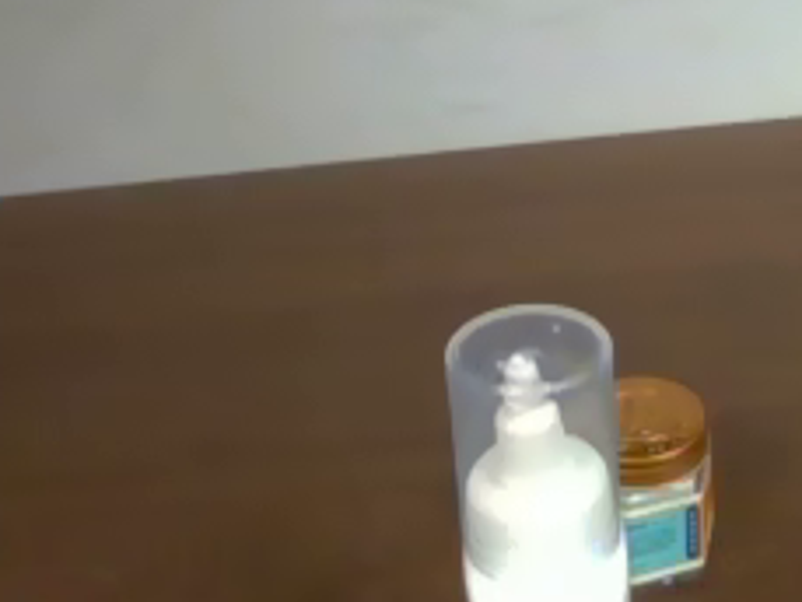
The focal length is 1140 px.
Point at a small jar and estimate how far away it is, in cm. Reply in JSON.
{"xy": [660, 411], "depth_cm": 31.8}
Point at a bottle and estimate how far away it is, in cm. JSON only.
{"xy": [530, 355], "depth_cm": 19.2}
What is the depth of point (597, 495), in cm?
19.5
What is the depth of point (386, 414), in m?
0.42
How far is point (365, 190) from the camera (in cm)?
59.7
